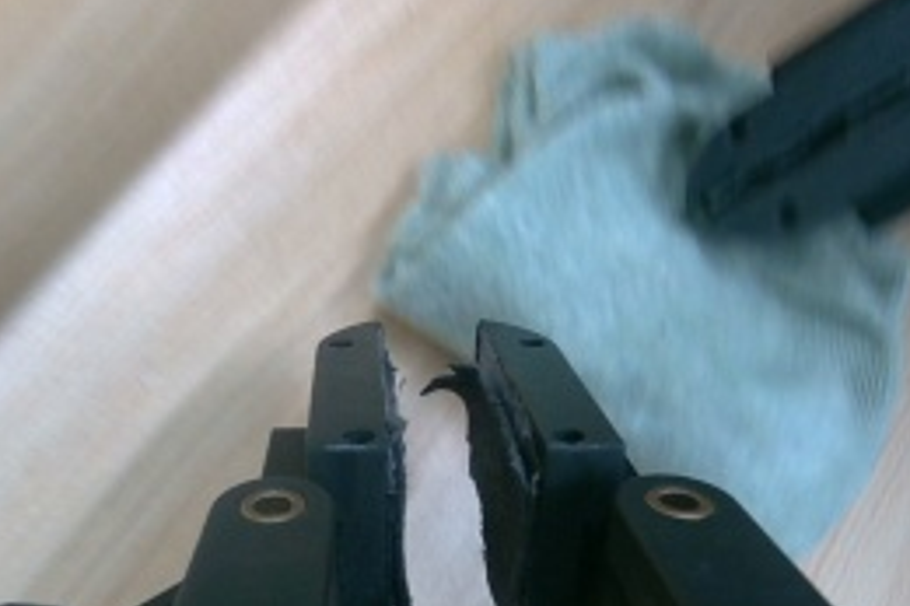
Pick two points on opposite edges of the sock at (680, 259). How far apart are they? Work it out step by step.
Physical size ≈ 7.8 cm
Endpoints: (495, 145), (895, 391)
Size in pixels = √((895 - 495)² + (391 - 145)²) = 470 px
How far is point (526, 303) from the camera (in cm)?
10.4
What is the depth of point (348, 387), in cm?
8.9
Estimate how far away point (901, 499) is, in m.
0.150
